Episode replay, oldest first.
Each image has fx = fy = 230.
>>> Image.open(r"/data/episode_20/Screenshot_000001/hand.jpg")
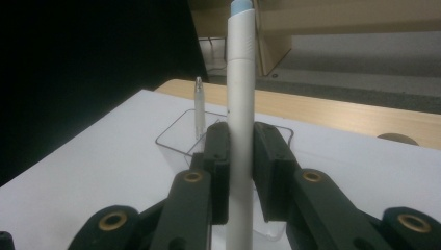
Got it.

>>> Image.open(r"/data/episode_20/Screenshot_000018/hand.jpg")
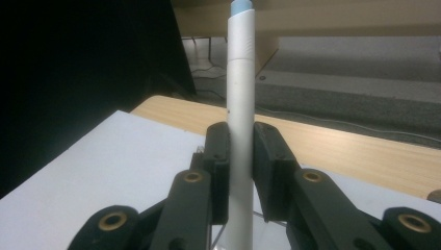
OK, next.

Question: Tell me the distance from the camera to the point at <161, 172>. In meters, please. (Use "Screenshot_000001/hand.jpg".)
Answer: 0.346

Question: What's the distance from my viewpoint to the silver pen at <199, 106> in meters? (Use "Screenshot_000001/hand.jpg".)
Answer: 0.255

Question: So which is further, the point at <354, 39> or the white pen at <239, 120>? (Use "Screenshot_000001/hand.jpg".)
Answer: point at <354, 39>

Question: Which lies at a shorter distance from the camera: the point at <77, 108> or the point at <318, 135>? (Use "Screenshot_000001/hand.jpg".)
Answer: point at <318, 135>

